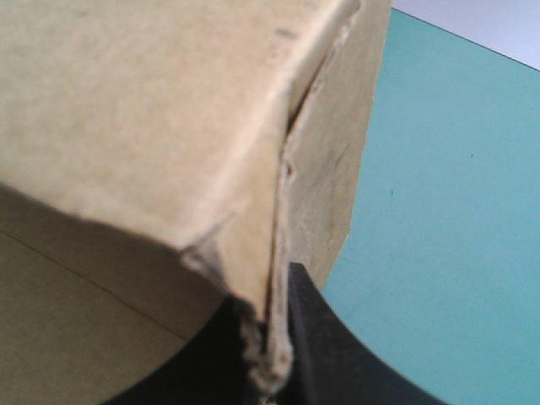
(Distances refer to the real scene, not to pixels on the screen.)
What distance separates point (258, 318) from point (507, 186)? -> About 0.356 m
Which of these is closer to the viewer: point (371, 218) or point (169, 152)? -> Point (169, 152)
So how far is point (461, 39) from point (169, 152)? -> About 0.451 m
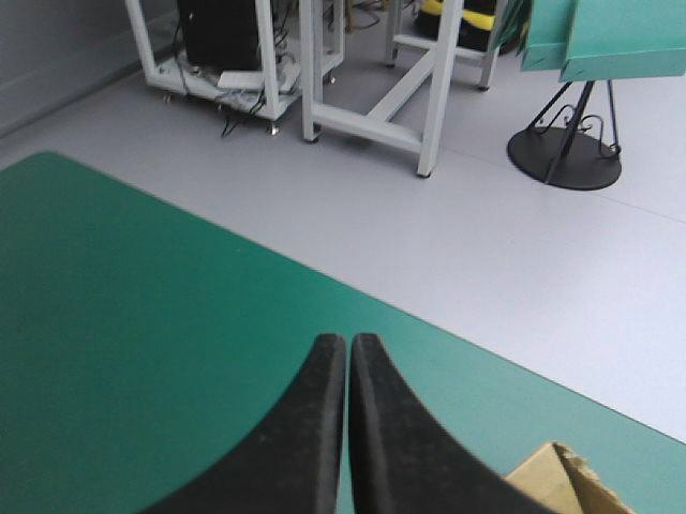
What distance separates point (332, 457) from point (304, 493)? -> About 0.016 m
Which of these is closer to the viewer: point (304, 493) or point (328, 40)? -> Point (304, 493)
So how far is point (379, 465) from point (324, 456)? -> About 0.008 m
